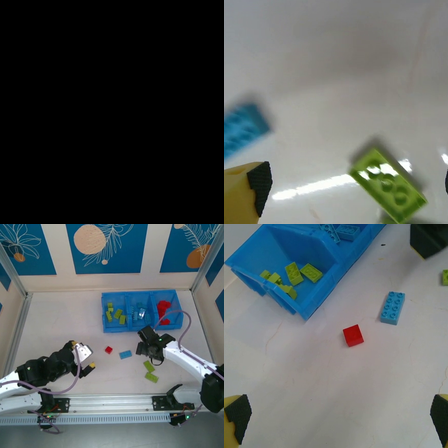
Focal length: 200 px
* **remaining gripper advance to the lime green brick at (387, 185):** 4.8 centimeters
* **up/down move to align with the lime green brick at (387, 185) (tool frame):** 6.5 centimeters down
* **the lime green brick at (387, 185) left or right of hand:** right
